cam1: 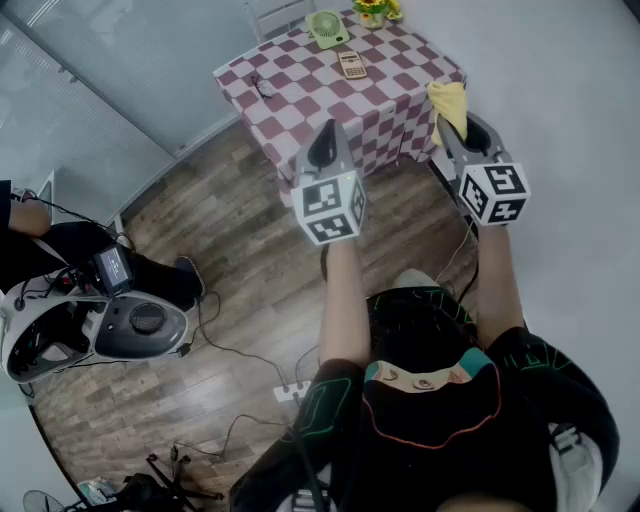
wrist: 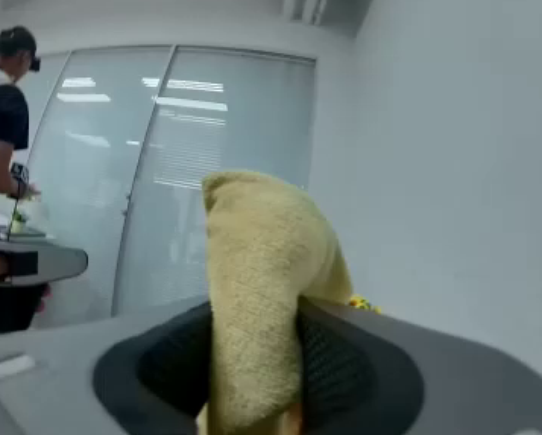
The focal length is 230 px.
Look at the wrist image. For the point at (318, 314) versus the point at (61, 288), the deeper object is the point at (61, 288).
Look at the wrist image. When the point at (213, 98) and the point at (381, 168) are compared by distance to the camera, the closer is the point at (381, 168).
